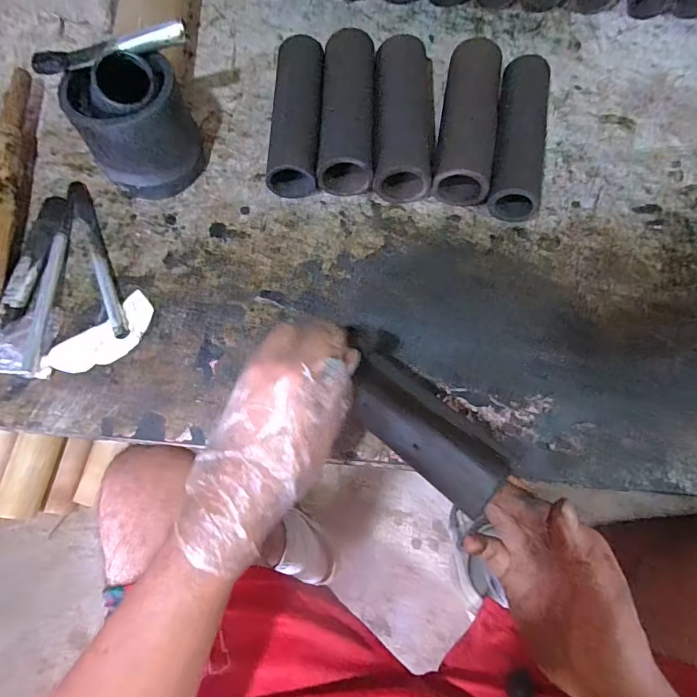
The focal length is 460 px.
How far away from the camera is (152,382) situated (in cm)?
43.5

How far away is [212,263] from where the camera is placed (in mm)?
474

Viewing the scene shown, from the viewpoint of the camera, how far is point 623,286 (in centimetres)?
47.1

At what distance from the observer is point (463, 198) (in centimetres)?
48.1

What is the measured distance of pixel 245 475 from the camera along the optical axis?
11.63 inches

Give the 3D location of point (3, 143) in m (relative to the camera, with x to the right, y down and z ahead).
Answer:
(-0.349, -0.208, 0.469)

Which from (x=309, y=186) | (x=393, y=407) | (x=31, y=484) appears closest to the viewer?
(x=393, y=407)

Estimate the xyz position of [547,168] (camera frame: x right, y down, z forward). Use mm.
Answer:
(220, -200, 514)

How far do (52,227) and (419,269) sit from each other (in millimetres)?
379

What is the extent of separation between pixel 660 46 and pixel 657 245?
0.269 m

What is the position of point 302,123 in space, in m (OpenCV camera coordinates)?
(-0.049, -0.238, 0.490)

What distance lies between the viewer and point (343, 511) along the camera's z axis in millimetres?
919

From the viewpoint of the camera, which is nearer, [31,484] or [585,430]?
[585,430]

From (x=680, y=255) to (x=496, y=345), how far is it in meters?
0.223

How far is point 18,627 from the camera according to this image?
875 millimetres

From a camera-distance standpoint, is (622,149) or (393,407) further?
(622,149)

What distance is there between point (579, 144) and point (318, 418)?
1.465ft

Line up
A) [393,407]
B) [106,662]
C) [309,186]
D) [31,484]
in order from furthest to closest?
[31,484], [309,186], [393,407], [106,662]

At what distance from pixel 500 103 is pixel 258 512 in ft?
1.561

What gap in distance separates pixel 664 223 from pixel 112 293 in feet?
1.883

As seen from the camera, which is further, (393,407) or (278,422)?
(393,407)

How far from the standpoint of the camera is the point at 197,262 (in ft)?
1.557

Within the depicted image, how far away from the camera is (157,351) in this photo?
444 mm
